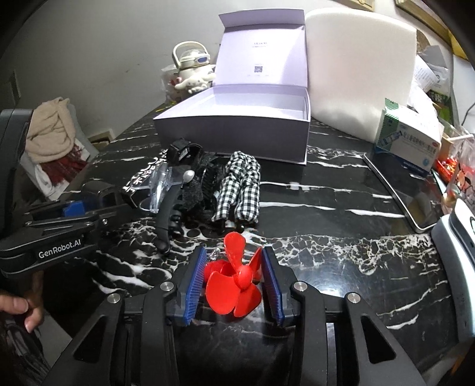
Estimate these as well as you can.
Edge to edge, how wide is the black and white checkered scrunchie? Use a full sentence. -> The physical width of the black and white checkered scrunchie comes out to 0.034 m.
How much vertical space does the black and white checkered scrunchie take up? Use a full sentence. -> The black and white checkered scrunchie rises 0.030 m from the tabletop.
